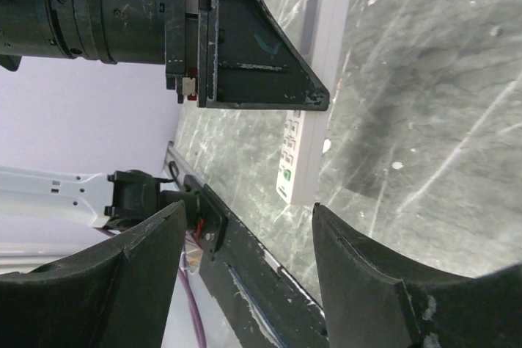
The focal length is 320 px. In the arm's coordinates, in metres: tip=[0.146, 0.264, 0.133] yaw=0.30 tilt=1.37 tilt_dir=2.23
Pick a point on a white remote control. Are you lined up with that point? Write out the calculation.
White remote control: at (305, 123)
Going straight down, the gripper lands at: (413, 225)
Offset right in the picture ≈ -0.023 m
Offset up in the picture ≈ 0.066 m
Picture right, in the arm's axes = (cos(yaw), sin(yaw)) = (cos(0.30), sin(0.30)) = (0.955, 0.296)
Picture up, in the arm's axes = (-sin(yaw), cos(yaw)) = (-0.296, 0.955)
Move = offset right × picture right + offset up × picture up = -0.023 × (0.955, 0.296) + 0.066 × (-0.296, 0.955) = (-0.042, 0.056) m
Target = tip + move = (0.146, 0.264) + (-0.042, 0.056) = (0.104, 0.320) m
Distance to move = √((-0.042)² + 0.056²) = 0.070 m
Lined up (within 0.02 m)? 0.070 ≥ 0.02, so no
